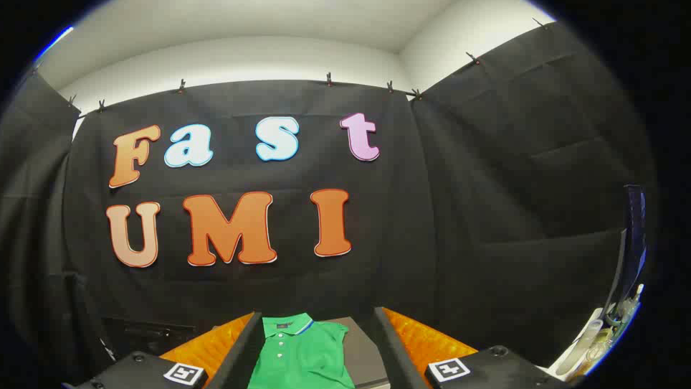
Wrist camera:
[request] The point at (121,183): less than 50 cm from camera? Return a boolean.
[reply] False
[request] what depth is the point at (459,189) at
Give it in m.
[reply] Approximately 1.192 m.
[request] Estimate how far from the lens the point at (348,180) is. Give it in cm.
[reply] About 114.3 cm.
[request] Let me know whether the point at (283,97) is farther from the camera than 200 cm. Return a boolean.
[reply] False
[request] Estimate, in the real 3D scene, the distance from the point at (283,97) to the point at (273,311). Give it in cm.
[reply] Just about 126.6 cm.
